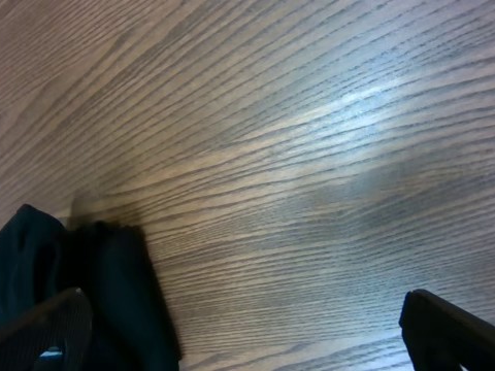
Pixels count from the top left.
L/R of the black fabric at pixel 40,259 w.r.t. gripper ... left
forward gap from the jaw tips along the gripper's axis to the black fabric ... 13.3 cm
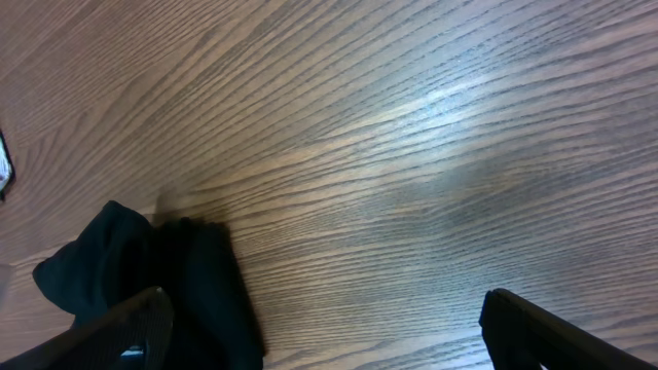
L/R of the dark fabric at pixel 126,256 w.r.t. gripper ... left
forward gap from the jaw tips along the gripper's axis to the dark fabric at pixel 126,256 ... 14.2 cm
